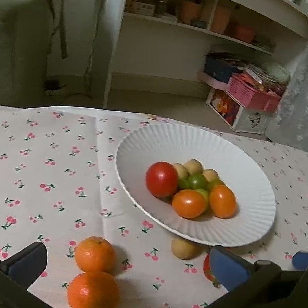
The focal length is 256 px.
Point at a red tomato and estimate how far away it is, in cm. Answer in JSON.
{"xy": [161, 179], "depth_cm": 26.5}
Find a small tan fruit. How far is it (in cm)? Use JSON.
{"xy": [184, 248], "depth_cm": 24.9}
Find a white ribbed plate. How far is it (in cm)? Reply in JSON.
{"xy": [249, 234], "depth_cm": 25.0}
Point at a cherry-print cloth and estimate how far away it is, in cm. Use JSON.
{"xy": [33, 175], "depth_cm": 30.5}
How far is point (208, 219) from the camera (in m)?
0.281
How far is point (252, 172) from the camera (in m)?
0.333
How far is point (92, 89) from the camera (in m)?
1.078
